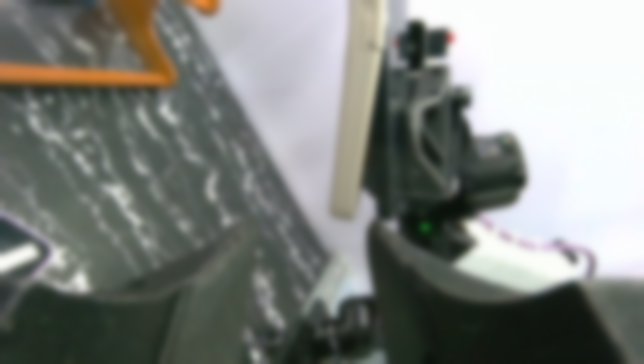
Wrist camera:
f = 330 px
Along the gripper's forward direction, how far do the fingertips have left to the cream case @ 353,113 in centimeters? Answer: 2.2
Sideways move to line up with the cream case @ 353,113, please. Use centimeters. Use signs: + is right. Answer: 1.7
